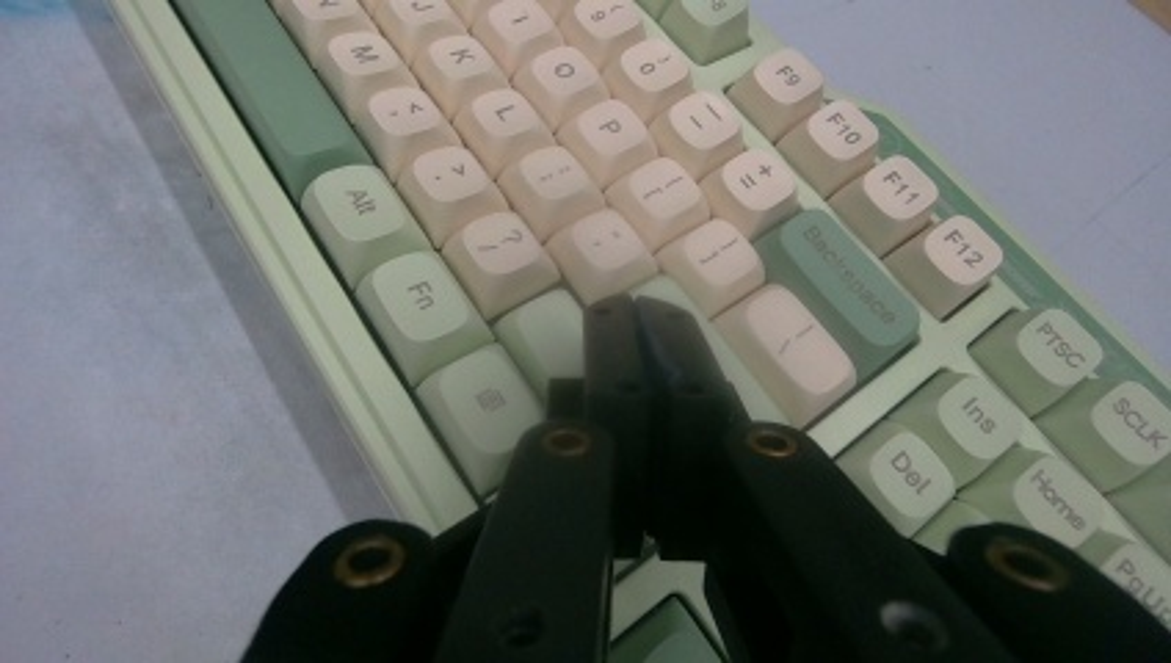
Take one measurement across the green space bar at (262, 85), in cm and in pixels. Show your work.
True size ≈ 1.7 cm
Edges: (236, 102), (304, 60)
Apparent size = √((304 − 236)² + (102 − 60)²) = 80 px
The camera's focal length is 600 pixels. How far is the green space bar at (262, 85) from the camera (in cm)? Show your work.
Distance from the camera = focal length × true size / apparent size = 600 × 1.7 / 80 = 12.8 cm
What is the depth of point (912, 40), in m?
0.234
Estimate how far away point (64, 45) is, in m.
0.152
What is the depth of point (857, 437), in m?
0.119
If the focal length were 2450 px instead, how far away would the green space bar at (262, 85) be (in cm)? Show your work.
Distance from the camera = focal length × true size / apparent size = 2450 × 1.7 / 80 = 52.1 cm
